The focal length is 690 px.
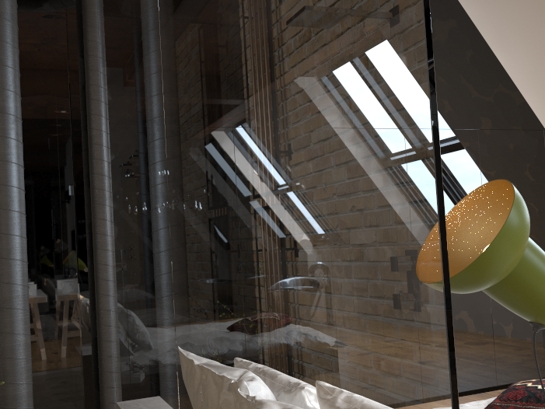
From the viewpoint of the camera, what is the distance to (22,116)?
4.16 meters

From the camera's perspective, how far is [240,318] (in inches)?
57.6

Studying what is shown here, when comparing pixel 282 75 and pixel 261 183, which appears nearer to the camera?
pixel 282 75

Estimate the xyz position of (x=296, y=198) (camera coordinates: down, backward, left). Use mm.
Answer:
(-10, -1150, -41)

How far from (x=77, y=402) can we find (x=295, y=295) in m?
3.36

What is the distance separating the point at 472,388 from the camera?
512cm

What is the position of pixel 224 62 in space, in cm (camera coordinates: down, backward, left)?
(-31, -151, 10)

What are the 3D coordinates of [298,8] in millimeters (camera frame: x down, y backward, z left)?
(-316, -1115, -42)

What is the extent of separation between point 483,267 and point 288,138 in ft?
1.41

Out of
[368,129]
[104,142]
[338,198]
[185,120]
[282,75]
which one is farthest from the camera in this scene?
[104,142]

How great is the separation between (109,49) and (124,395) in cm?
155

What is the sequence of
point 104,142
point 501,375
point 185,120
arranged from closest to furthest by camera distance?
point 185,120, point 104,142, point 501,375

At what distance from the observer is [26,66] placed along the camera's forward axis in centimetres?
419

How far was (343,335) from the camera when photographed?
1003 millimetres

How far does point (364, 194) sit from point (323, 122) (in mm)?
166

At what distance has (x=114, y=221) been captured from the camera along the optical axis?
3.17 metres

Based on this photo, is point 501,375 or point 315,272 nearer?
point 315,272

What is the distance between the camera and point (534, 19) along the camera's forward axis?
4.89 meters

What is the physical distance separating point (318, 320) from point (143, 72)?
1537 mm

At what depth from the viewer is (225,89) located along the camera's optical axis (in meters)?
1.50

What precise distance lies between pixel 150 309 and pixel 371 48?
1.72 meters

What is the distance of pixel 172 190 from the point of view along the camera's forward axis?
203cm

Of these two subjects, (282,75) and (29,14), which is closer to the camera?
(282,75)
